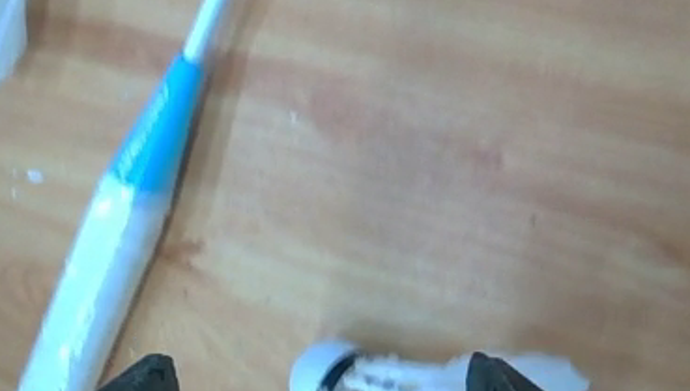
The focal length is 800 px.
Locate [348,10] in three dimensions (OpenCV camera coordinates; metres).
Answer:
(0.001, -0.054, 0.244)

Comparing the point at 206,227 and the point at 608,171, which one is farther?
the point at 206,227

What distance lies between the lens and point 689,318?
8.01 inches

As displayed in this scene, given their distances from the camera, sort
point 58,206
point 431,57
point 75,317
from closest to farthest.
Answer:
point 431,57
point 75,317
point 58,206

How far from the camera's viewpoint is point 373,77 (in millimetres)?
241

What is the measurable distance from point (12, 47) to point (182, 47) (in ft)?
0.211

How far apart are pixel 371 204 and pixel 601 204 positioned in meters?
0.066

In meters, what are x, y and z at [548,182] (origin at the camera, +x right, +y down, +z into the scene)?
(0.055, -0.003, 0.219)

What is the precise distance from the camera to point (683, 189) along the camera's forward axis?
20.4 centimetres

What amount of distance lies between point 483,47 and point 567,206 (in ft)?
0.162

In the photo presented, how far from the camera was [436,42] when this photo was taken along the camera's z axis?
0.761 ft

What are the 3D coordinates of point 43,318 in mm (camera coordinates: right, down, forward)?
(-106, 44, 277)

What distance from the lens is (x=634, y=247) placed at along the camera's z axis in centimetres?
20.9

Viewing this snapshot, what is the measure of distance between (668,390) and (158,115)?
0.553 feet

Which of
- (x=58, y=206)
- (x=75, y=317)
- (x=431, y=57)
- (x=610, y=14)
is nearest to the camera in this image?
(x=610, y=14)

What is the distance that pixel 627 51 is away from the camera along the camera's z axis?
0.210m

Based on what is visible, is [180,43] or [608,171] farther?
[180,43]

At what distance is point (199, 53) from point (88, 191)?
0.075 metres

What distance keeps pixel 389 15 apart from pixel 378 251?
0.068 metres

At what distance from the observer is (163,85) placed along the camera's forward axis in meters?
0.255

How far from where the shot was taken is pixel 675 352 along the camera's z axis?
205 mm

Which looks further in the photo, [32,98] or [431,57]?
[32,98]

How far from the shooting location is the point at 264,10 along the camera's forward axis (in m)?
0.257
